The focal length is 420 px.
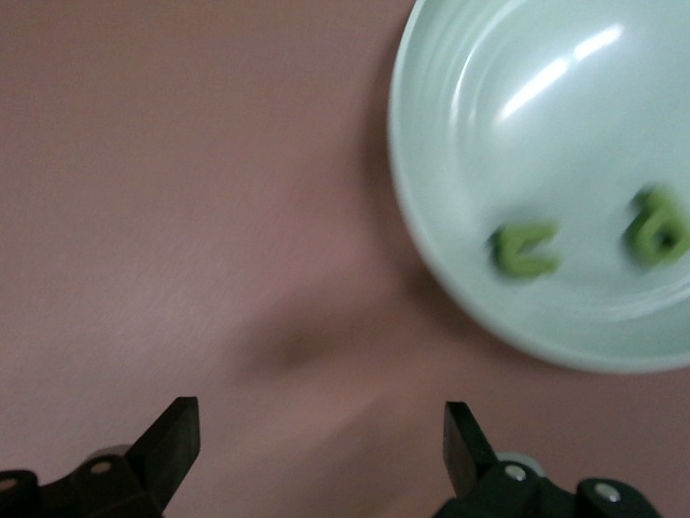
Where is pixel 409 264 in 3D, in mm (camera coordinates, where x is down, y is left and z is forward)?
(1, -28, 195)

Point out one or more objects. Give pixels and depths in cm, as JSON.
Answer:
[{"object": "green plate", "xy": [431, 215], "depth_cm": 18.4}]

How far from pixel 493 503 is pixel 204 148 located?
0.174m

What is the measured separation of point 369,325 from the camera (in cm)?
19.8

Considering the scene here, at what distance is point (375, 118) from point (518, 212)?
0.077m

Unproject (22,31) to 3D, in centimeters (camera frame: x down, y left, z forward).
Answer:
(-10.3, 14.5, 18.6)

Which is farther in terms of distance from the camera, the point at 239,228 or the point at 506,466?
the point at 239,228

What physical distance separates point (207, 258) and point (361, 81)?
10.7cm

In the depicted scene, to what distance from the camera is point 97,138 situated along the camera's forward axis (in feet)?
0.622

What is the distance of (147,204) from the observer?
192 millimetres

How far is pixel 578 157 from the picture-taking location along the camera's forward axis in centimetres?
18.7

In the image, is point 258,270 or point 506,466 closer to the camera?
point 506,466

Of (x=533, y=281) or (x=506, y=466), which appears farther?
(x=533, y=281)

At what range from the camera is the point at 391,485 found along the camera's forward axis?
205mm

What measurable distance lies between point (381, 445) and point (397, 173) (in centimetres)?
13.0

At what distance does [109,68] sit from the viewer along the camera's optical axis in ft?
0.613

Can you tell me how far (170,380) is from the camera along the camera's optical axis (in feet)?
0.656

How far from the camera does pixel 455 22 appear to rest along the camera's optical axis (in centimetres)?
17.3
